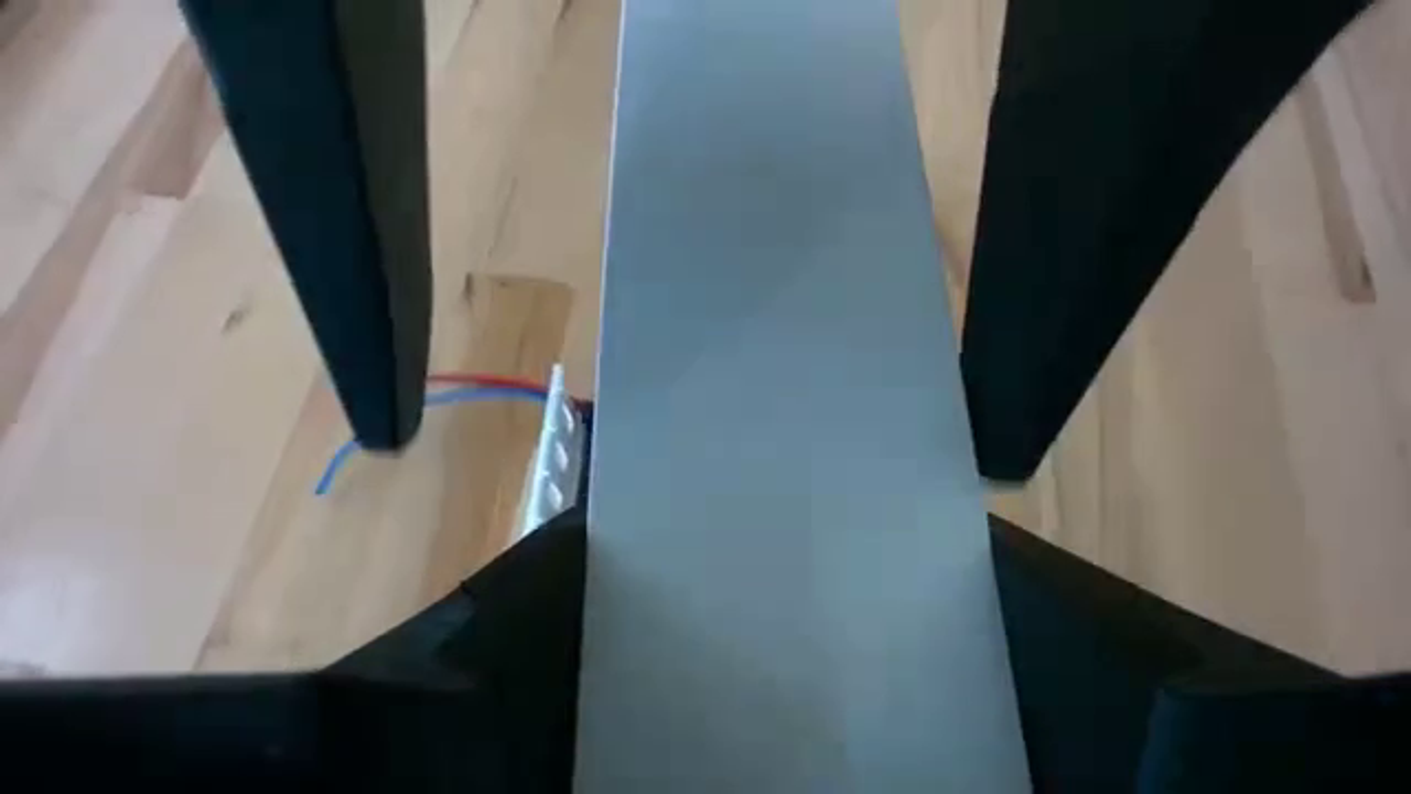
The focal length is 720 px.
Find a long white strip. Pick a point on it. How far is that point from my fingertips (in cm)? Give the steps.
Where the fingertips would meet: at (778, 527), depth ≈ 11.0 cm
Long white strip: at (796, 662), depth ≈ 8.5 cm
Ahead = object depth - fingertip depth = 8.5 - 11.0 = -2.5 cm
Right of the fingertips ≈ 0.0 cm
Down from the fingertips ≈ 1.2 cm
Total distance = √(ahead² + right² + down²) = √((-2.5)² + 0.0² + 1.2²) = 2.8 cm
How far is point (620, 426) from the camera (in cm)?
9.7
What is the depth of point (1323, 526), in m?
0.268
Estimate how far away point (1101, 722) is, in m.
0.066
